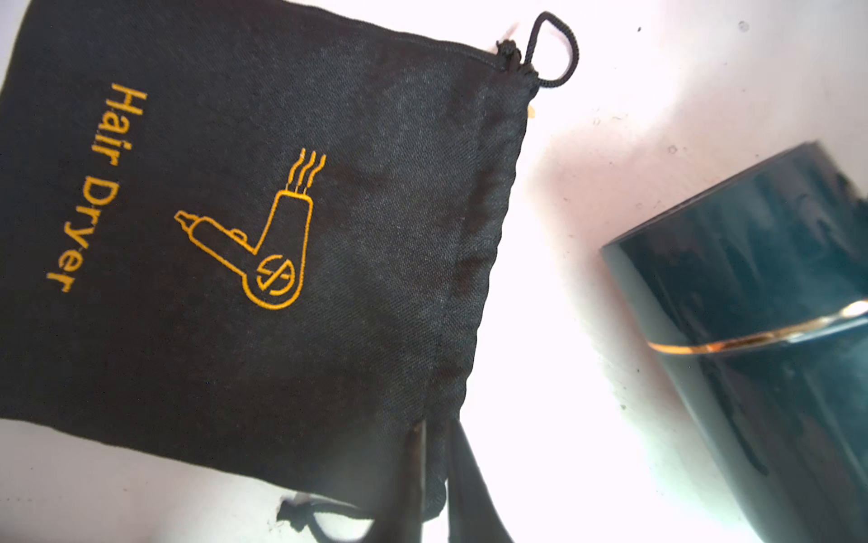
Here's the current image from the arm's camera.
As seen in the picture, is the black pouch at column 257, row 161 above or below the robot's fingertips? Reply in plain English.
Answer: The black pouch at column 257, row 161 appears above the robot's fingertips in the picture.
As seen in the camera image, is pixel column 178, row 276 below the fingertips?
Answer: No.
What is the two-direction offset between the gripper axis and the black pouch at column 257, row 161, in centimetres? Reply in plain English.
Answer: You'd move 8.5 cm left and 6.4 cm up.
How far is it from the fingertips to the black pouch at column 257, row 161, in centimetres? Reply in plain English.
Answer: About 13.9 cm straight-line.
